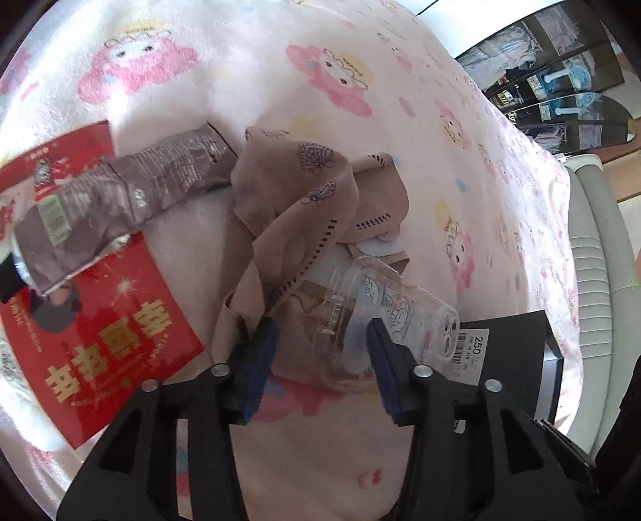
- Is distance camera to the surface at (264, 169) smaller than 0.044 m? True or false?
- False.
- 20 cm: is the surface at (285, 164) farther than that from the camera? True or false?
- False.
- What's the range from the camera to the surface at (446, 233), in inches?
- 8.4 in.
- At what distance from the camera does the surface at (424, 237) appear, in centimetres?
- 19.1 cm.
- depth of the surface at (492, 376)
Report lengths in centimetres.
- 15.3 cm.
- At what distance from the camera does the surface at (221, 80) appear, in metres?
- 0.116 m.
